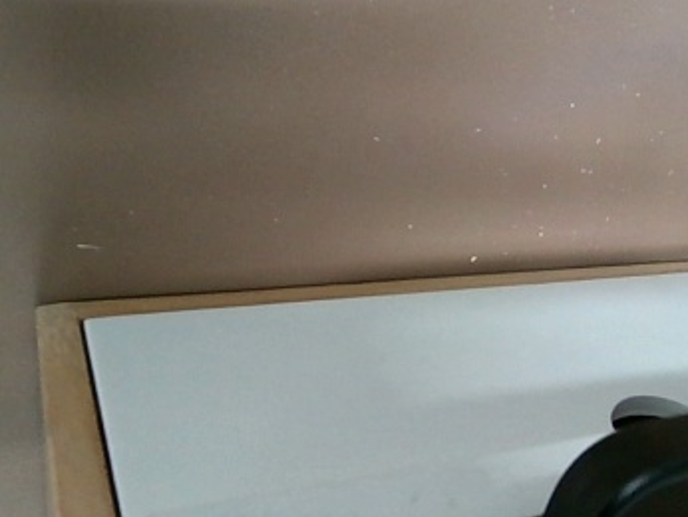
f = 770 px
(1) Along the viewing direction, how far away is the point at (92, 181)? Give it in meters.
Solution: 0.250 meters
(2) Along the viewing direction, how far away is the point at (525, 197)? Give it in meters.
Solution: 0.319 meters
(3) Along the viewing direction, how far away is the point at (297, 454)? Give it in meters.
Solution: 0.216 meters
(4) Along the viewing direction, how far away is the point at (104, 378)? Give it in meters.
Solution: 0.235 meters
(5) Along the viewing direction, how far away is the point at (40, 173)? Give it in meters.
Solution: 0.244 meters
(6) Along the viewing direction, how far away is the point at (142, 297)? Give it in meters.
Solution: 0.275 meters
